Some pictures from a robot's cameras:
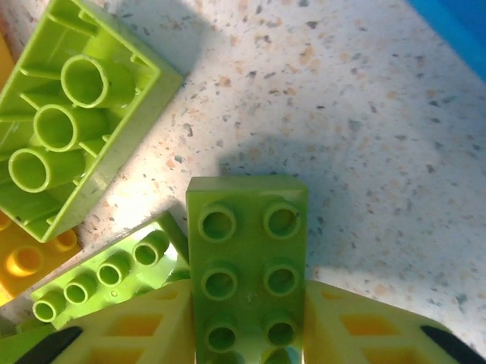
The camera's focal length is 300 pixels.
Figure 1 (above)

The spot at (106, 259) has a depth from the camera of 4 in.
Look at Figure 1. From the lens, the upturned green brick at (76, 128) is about 3 in away.
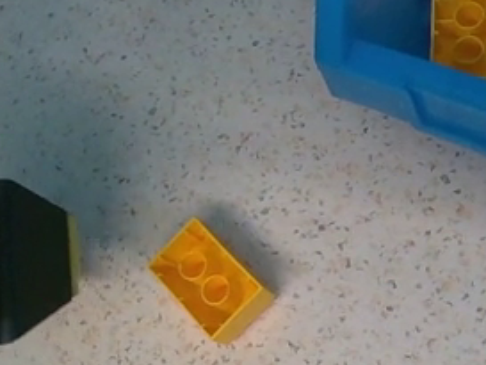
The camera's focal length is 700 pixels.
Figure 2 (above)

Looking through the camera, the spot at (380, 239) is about 12 in away.
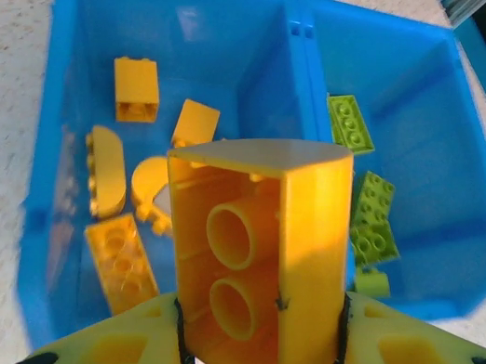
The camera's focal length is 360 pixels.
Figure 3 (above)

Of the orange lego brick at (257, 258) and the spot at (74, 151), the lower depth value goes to the orange lego brick at (257, 258).
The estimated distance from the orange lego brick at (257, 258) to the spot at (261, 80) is 10 in.
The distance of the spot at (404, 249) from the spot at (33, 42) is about 15 in.
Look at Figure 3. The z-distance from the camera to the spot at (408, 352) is 3 in.
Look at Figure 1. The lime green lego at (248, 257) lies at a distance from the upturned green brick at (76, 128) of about 2 in.
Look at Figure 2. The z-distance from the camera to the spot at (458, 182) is 12 in.
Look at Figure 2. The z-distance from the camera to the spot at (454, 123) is 11 in.
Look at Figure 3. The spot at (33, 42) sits 12 in from the camera.
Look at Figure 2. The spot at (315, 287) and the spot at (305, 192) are 2 in apart.
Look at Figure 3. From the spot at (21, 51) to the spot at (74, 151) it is 6 in.
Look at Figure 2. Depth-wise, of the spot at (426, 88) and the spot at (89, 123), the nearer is the spot at (426, 88).
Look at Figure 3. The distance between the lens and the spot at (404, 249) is 13 in.
